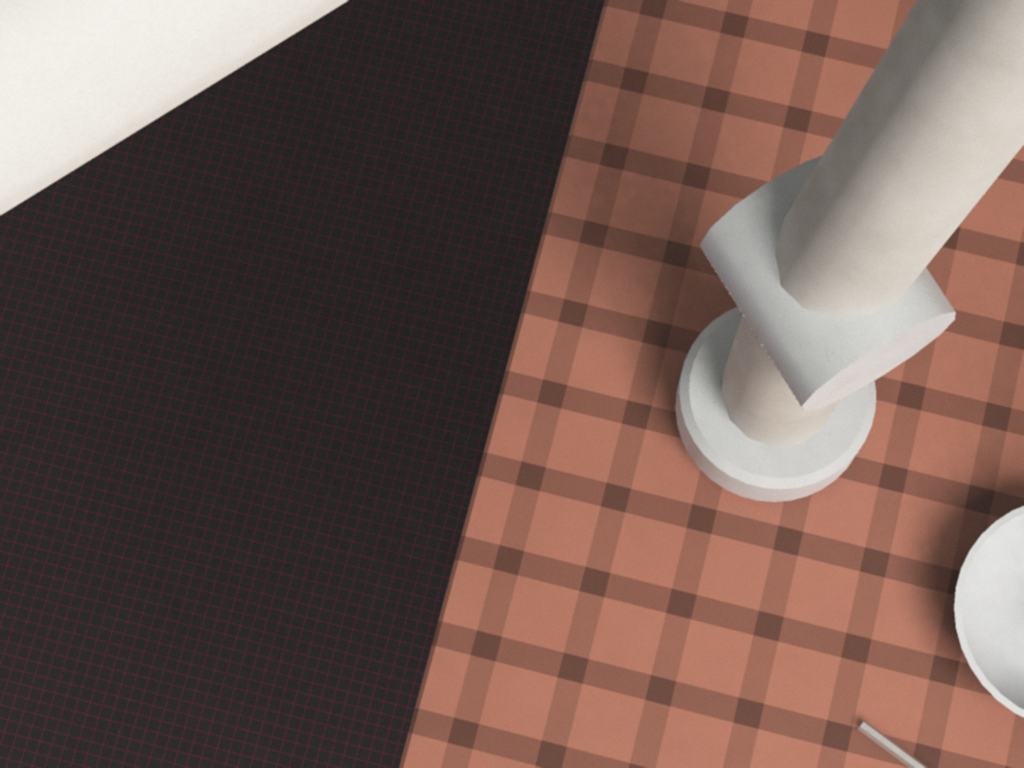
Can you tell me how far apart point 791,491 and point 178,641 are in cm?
101.6

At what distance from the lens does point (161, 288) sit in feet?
6.40

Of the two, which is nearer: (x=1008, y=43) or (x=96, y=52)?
(x=96, y=52)

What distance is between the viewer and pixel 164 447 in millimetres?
1912

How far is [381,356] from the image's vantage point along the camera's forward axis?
1932 mm

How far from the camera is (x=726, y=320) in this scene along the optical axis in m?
0.96

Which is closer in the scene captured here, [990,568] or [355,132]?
[990,568]

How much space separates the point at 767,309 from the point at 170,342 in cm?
122.1

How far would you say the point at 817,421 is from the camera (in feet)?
3.02

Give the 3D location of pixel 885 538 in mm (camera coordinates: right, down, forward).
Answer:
(168, 70, 974)

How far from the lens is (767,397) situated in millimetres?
881

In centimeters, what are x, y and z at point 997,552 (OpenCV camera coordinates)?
(21.5, 7.5, 95.6)

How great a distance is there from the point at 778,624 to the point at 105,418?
107.2 cm

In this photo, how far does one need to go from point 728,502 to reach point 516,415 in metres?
0.10

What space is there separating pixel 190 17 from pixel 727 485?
0.69 m

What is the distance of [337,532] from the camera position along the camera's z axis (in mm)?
1891

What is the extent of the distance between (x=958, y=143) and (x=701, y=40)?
415 mm

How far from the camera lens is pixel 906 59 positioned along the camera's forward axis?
24.76 inches

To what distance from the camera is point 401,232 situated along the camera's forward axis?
196.2cm

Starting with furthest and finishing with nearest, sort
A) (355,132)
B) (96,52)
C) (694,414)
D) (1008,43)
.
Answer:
(355,132) → (694,414) → (1008,43) → (96,52)

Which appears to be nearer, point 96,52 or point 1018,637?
point 96,52

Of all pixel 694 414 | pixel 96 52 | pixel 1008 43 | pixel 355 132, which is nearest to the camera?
pixel 96 52

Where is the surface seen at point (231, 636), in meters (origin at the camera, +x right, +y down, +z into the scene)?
(-0.243, 0.218, 1.868)
